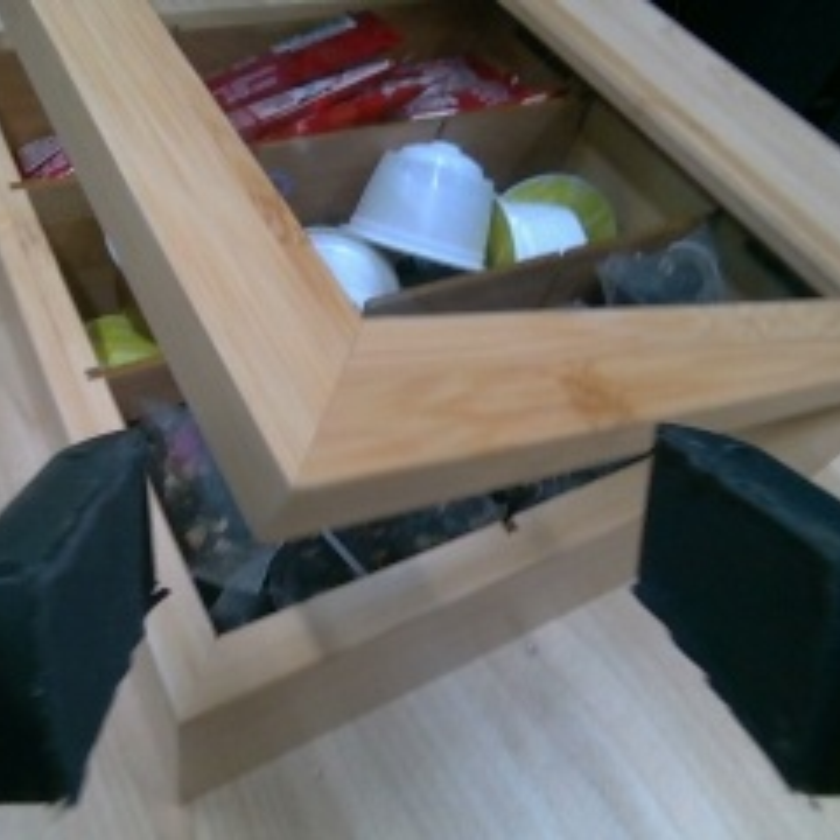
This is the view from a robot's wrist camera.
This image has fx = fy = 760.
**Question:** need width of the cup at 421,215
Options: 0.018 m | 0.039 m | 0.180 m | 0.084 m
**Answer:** 0.039 m

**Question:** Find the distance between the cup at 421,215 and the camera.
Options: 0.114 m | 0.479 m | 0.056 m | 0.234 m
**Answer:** 0.234 m

